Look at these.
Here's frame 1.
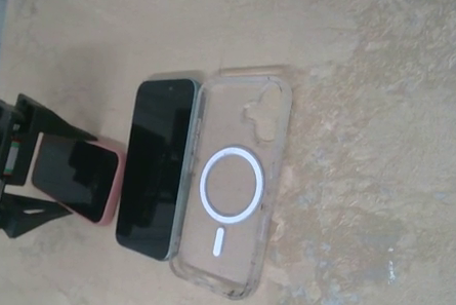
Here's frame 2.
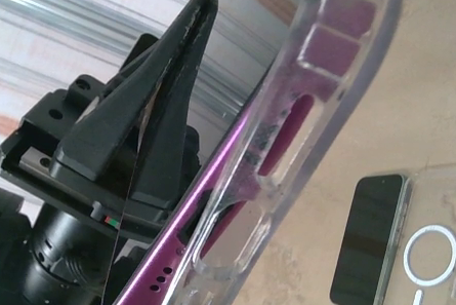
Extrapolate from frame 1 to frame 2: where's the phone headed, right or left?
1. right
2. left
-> 1
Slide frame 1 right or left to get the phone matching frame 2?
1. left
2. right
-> 2
